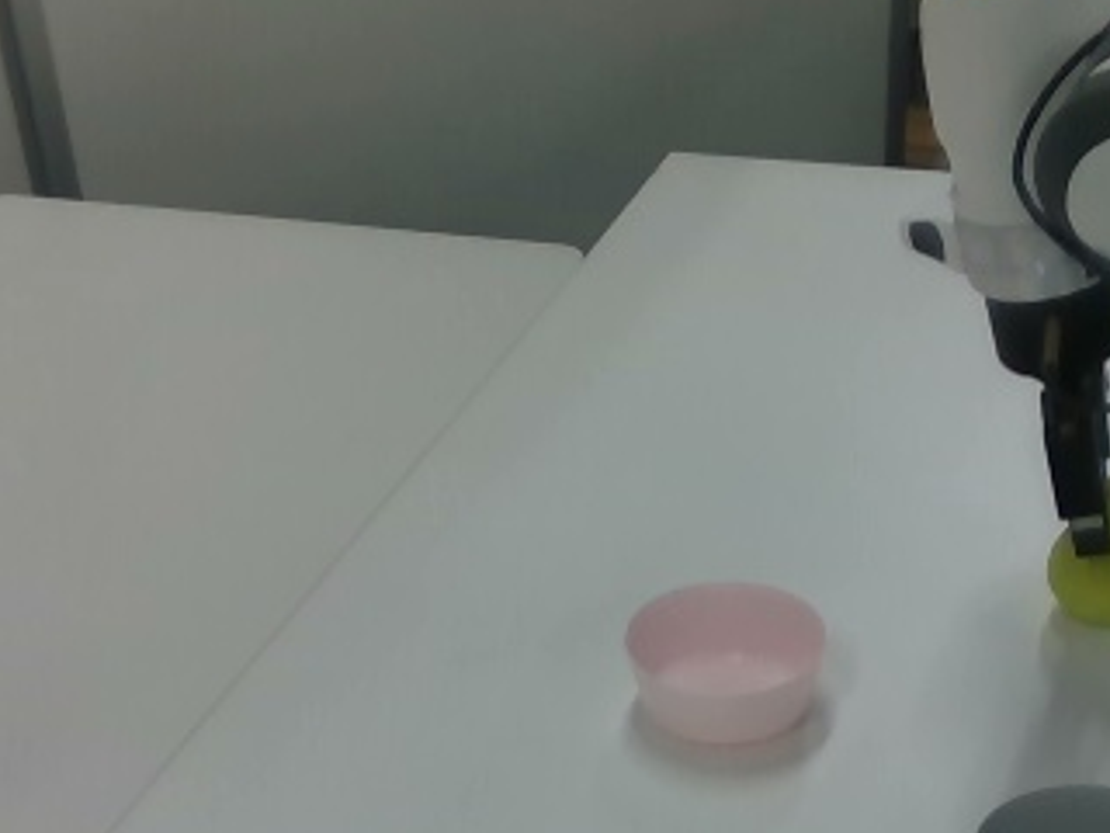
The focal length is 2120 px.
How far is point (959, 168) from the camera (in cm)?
109.7
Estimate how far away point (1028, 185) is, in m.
1.077
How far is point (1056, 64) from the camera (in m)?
1.036
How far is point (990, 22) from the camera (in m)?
1.024
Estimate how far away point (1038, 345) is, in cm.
114.4
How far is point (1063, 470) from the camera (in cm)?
115.4
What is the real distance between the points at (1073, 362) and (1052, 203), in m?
0.167
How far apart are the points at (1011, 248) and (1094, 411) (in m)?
0.123
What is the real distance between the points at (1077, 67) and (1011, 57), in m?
0.036
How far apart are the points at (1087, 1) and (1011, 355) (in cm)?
20.3
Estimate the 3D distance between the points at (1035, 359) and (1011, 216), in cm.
9.2
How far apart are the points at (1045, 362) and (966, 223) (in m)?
0.091
